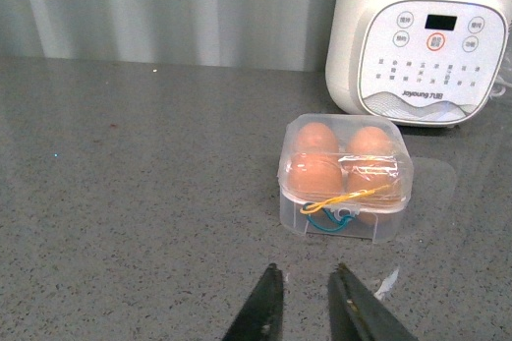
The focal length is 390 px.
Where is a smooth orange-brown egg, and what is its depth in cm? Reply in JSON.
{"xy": [313, 175], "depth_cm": 28.7}
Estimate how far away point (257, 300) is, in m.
0.08
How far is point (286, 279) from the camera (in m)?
0.27
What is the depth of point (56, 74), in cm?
64.7
